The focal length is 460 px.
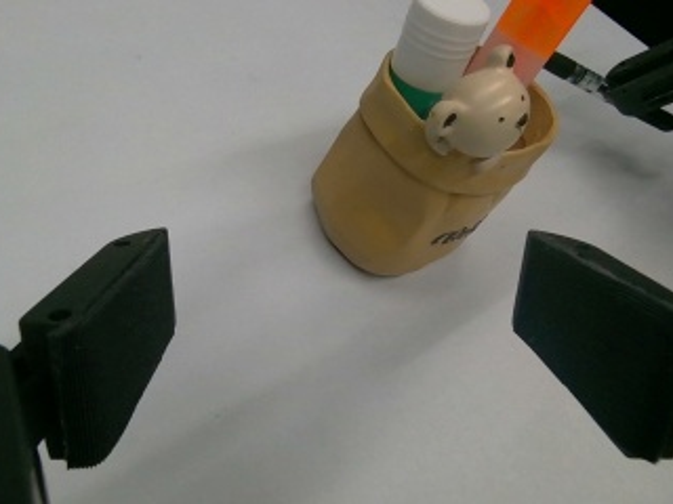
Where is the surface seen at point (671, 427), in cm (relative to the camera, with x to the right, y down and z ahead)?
(5.2, 2.7, 7.3)

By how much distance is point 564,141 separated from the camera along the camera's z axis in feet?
1.062

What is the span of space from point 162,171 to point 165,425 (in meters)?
0.115

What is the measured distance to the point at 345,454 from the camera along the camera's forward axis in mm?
165

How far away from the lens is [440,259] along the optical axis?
0.756 ft

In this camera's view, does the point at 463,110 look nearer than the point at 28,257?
Yes

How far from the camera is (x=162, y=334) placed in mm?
91

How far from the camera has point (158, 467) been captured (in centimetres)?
14.5

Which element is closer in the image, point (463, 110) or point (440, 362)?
point (463, 110)

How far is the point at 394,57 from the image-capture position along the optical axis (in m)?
0.163

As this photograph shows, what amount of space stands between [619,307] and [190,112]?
21.6cm

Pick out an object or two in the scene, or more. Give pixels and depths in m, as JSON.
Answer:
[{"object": "tan holder", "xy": [417, 190], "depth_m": 0.169}, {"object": "orange marker", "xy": [528, 26], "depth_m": 0.172}, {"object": "small bear-shaped topper", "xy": [482, 114], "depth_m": 0.134}, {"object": "pen", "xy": [573, 70], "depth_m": 0.285}, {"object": "white-capped tube", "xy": [438, 40], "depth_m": 0.147}, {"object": "white table", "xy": [80, 103], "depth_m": 0.218}]

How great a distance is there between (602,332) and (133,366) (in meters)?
0.084

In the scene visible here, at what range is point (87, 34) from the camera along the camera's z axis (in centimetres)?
24.6

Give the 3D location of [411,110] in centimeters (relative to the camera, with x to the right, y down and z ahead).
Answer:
(2.5, -4.8, 15.7)

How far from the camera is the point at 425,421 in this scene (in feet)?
0.594

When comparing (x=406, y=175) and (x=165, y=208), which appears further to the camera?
(x=165, y=208)

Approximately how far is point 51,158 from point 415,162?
159 mm
